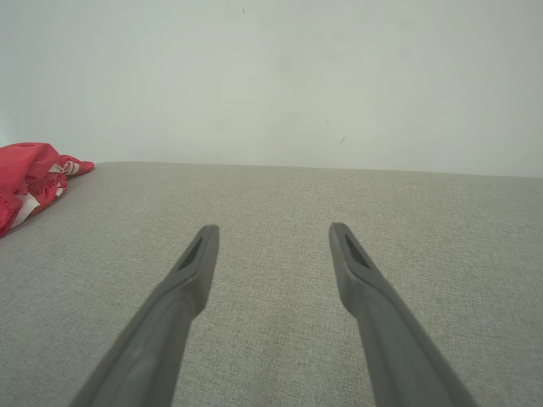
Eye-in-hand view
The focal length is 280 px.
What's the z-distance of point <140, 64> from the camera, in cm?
Approx. 66.7 centimeters.

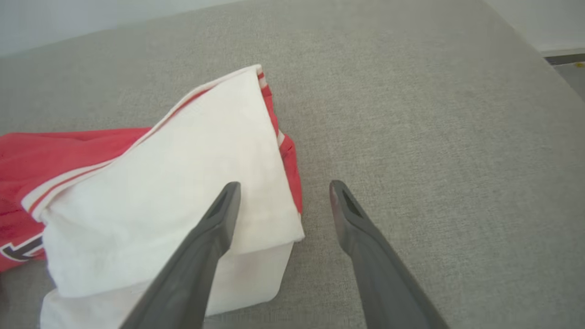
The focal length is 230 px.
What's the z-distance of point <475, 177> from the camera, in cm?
Approx. 15.9 centimeters.

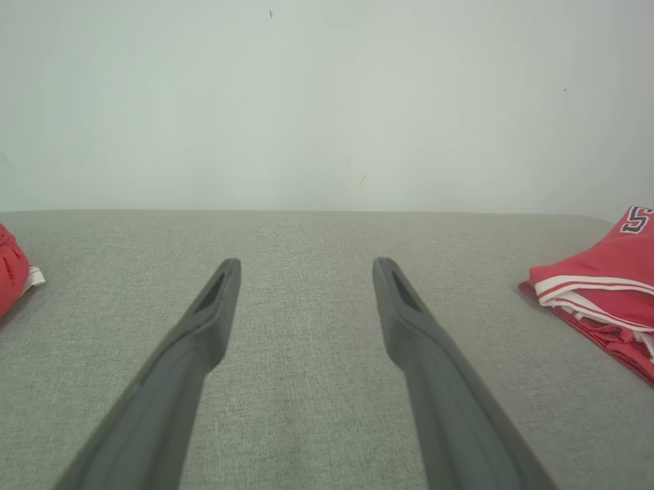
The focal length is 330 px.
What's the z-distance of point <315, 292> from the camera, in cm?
Approx. 28.6 centimeters.

